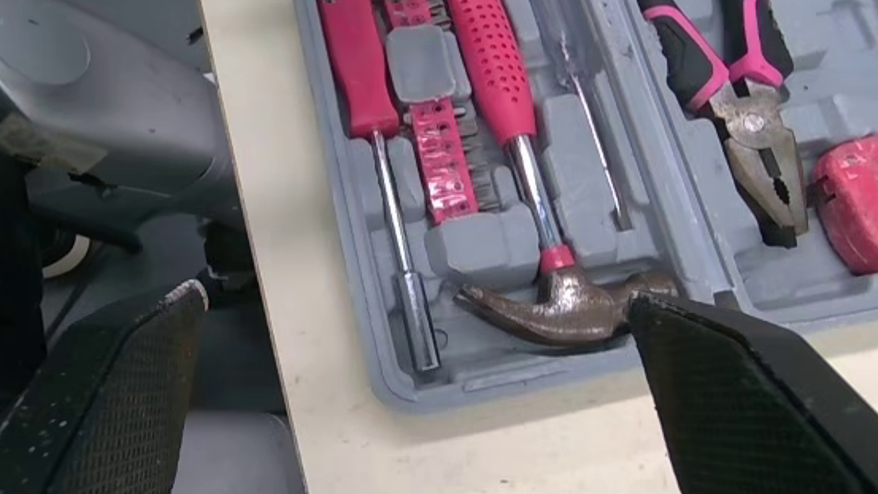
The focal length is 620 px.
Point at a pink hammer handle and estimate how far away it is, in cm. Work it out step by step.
Location: (496, 73)
Opposite edges: (458, 35), (507, 19)
Span in pixels = √((507 - 458)² + (35 - 19)²) = 52 px
Real span ≈ 2.0 cm
Distance = focal length · real span / span in pixels = 620 · 2.0 / 52 = 23.8 cm
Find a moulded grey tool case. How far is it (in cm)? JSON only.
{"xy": [694, 229], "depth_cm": 21.7}
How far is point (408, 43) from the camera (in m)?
0.236
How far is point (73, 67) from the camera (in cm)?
32.8
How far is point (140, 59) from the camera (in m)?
0.370
